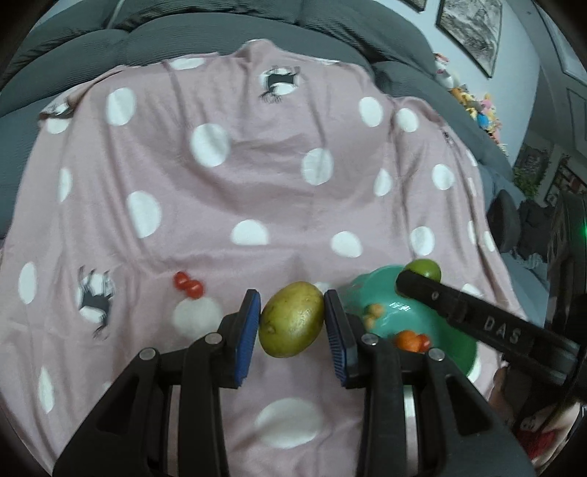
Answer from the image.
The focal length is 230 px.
Query: Taking depth into account, what's the distance between pixel 128,157 and pixel 221,111 (meters)? A rough figure will do. Just the number.
Result: 0.17
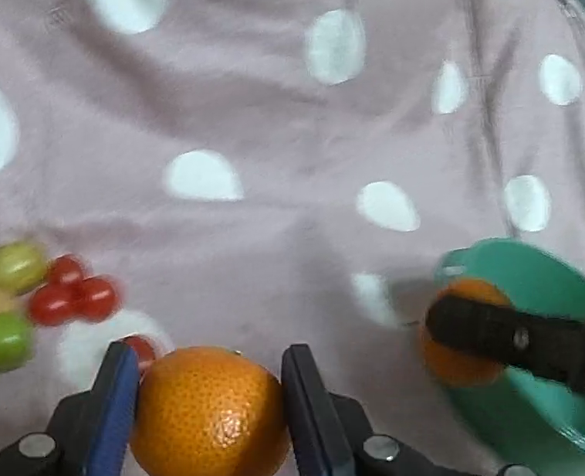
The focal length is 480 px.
Query: Taking depth into account, what's the distance between pixel 468,396 and pixel 108,452 (meters)? A rough figure will do. Just the number.
Result: 0.23
